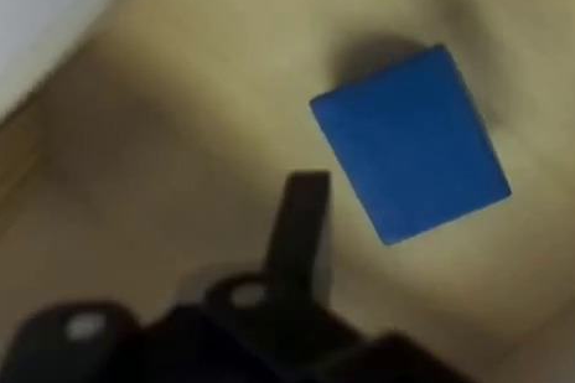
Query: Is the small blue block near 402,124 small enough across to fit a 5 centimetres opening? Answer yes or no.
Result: Yes.
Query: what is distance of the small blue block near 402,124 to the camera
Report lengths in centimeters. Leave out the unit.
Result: 18
